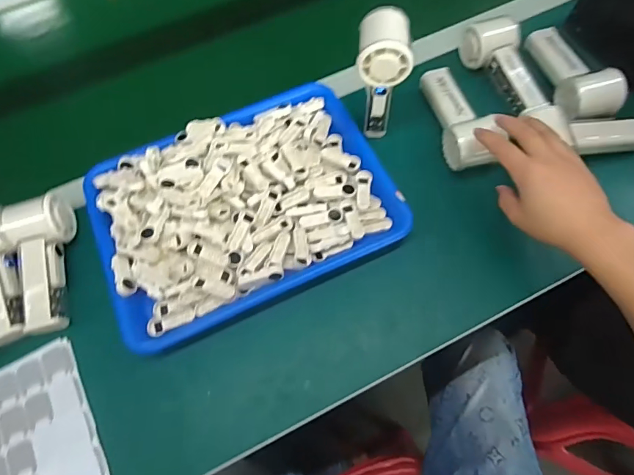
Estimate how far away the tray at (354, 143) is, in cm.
49.9
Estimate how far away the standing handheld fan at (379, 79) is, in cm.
49.5
